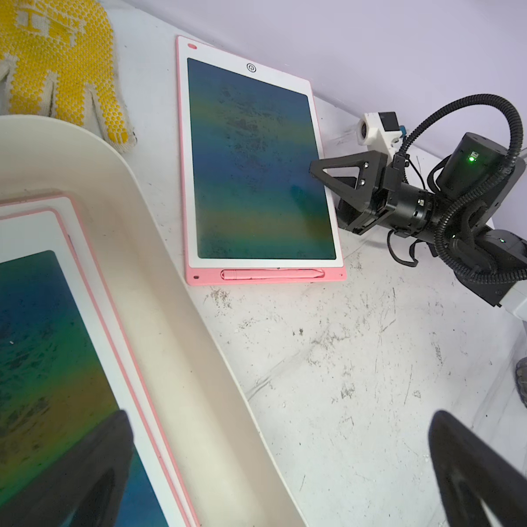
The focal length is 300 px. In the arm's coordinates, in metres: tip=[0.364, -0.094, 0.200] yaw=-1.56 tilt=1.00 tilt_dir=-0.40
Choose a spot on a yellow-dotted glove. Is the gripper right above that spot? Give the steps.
Yellow-dotted glove: pixel (41, 42)
Going straight down, the gripper lands at: (167, 410)
Offset right in the image ≈ -0.152 m
Offset up in the image ≈ 0.281 m
Image right, in the arm's axes = (cos(yaw), sin(yaw)) = (cos(-1.56), sin(-1.56)) = (0.011, -1.000)
Image up, in the arm's axes = (-sin(yaw), cos(yaw)) = (1.000, 0.011)
Move = offset right × image right + offset up × image up = -0.152 × (0.011, -1.000) + 0.281 × (1.000, 0.011) = (0.279, 0.155) m
New position = tip + move = (0.364, -0.094) + (0.279, 0.155) = (0.643, 0.061) m
Length of the move = √(0.279² + 0.155²) = 0.319 m
Lined up (within 0.02 m)? 0.319 ≥ 0.02, so no
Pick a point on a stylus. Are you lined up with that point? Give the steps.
Stylus: pixel (231, 273)
Going straight down, the gripper lands at: (167, 410)
Offset right in the image ≈ 0.045 m
Offset up in the image ≈ 0.119 m
Image right, in the arm's axes = (cos(yaw), sin(yaw)) = (cos(-1.56), sin(-1.56)) = (0.011, -1.000)
Image up, in the arm's axes = (-sin(yaw), cos(yaw)) = (1.000, 0.011)
Move = offset right × image right + offset up × image up = 0.045 × (0.011, -1.000) + 0.119 × (1.000, 0.011) = (0.119, -0.044) m
New position = tip + move = (0.364, -0.094) + (0.119, -0.044) = (0.483, -0.138) m
Length of the move = √(0.119² + (-0.044)²) = 0.127 m
Lined up (within 0.02 m)? 0.127 ≥ 0.02, so no
